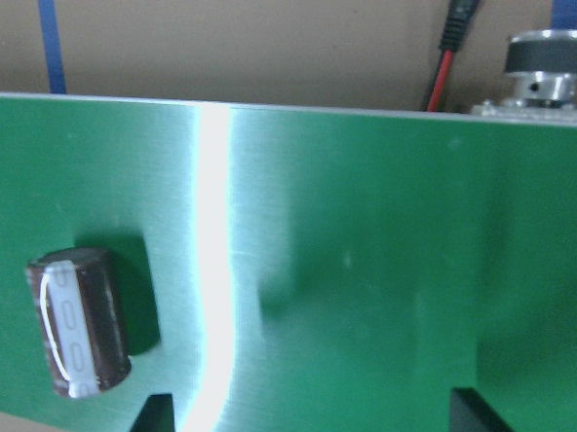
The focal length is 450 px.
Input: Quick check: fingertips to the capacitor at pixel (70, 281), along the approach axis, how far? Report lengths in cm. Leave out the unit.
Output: 1.0
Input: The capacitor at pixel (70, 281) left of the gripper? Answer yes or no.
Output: yes
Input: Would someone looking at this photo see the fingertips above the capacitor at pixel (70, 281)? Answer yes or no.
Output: no
